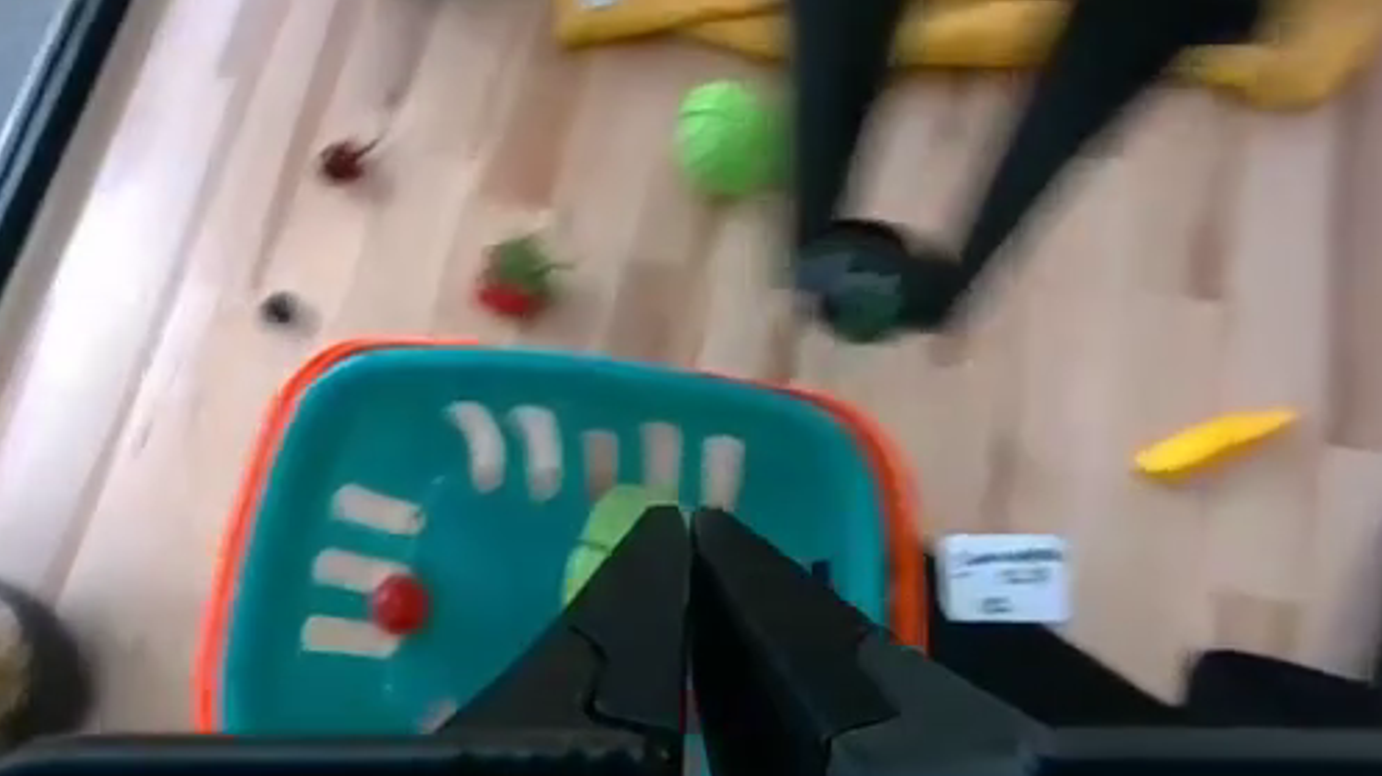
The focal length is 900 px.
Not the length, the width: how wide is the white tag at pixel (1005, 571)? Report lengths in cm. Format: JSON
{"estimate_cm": 3.5}
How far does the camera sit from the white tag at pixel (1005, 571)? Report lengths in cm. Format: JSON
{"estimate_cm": 37.3}
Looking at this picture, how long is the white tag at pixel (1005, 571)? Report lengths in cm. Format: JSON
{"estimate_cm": 5.3}
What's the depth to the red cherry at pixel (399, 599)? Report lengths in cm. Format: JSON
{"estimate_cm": 38.2}
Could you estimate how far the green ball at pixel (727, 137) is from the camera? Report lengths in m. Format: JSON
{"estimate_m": 0.409}
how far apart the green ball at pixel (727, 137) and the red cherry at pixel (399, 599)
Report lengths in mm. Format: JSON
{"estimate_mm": 250}
